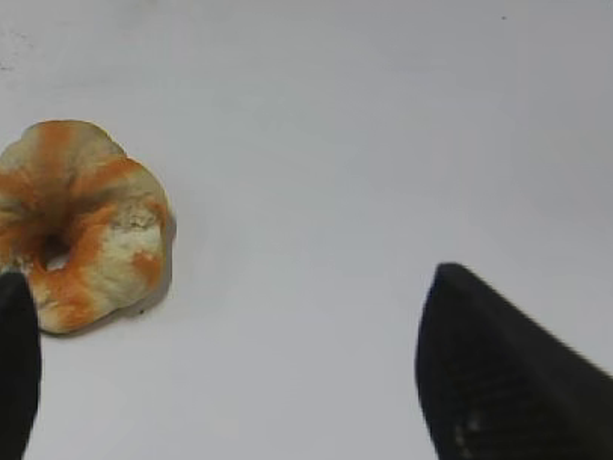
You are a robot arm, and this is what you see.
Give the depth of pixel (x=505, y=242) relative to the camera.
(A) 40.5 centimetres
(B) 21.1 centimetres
A
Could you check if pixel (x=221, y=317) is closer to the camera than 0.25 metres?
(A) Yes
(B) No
B
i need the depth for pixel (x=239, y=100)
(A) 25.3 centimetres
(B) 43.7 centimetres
B
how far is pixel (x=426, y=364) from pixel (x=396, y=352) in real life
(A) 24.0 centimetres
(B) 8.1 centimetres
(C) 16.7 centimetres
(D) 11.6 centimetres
A
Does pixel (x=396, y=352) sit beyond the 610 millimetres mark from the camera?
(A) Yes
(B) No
B
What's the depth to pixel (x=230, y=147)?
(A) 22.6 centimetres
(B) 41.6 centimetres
B
